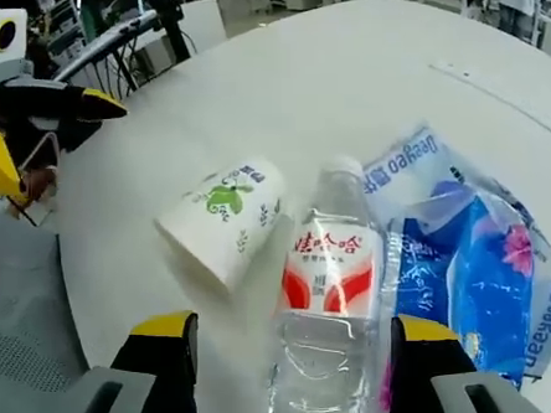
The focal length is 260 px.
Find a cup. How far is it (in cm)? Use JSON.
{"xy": [220, 223], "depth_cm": 14.3}
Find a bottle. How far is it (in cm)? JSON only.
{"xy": [327, 313], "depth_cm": 10.7}
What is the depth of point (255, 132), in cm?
27.8
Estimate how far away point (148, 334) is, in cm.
8.0
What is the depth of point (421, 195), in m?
0.191
